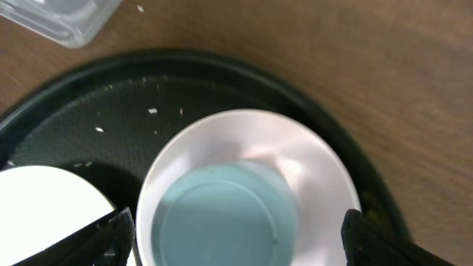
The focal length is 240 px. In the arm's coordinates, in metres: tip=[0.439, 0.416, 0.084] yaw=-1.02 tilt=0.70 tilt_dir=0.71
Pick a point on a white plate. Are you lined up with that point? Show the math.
White plate: at (255, 135)
Going straight down, the gripper lands at: (250, 209)
Gap right in the image ~ 0.007 m
Gap up in the image ~ 0.045 m
Image right, in the arm's axes = (cos(yaw), sin(yaw)) = (cos(-1.02), sin(-1.02)) = (0.523, -0.852)
Image up, in the arm's axes = (-sin(yaw), cos(yaw)) = (0.852, 0.523)
Move = gap right * image right + gap up * image up = 0.007 * (0.523, -0.852) + 0.045 * (0.852, 0.523) = (0.042, 0.018) m
New position = tip + move = (0.439, 0.416) + (0.042, 0.018) = (0.481, 0.434) m
Length of the move = sqrt(0.042**2 + 0.018**2) = 0.046 m
Lined up (within 0.02 m)? 0.046 >= 0.02, so no
